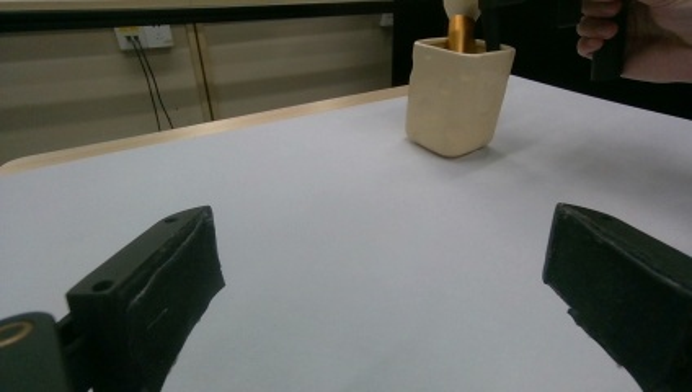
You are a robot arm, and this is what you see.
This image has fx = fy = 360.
Query: Hit the cream square cup sideways toward the farthest side edge of the frame. Which way is that, left or right?
Result: Left
Query: Sweeping sideways from the photo's centre, which direction gets you to the gold ferrule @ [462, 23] before you hit the edge, left or right?
Result: Right
Query: If the image is covered over from the top downward, is the gold ferrule hidden before the cream square cup?
Result: Yes
